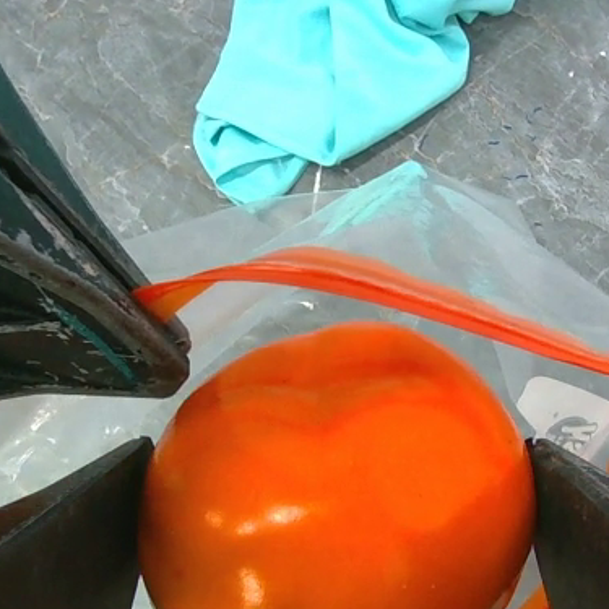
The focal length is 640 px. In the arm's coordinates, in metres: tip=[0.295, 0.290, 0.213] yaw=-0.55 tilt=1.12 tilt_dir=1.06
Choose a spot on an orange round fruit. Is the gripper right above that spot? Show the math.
Orange round fruit: at (336, 515)
Going straight down, the gripper lands at: (337, 447)
Gap right in the picture ~ 0.004 m
Gap up in the picture ~ -0.016 m
Picture right, in the arm's axes = (cos(yaw), sin(yaw)) = (cos(-0.55), sin(-0.55)) = (0.853, -0.523)
Picture up, in the arm's axes = (-sin(yaw), cos(yaw)) = (0.523, 0.853)
Move = gap right * picture right + gap up * picture up = 0.004 * (0.853, -0.523) + (-0.016) * (0.523, 0.853) = (-0.005, -0.016) m
Goal = tip + move = (0.295, 0.290) + (-0.005, -0.016) = (0.290, 0.274) m
Length of the move = sqrt((-0.005)**2 + (-0.016)**2) = 0.017 m
Lined up (within 0.02 m)? 0.017 < 0.02, so yes
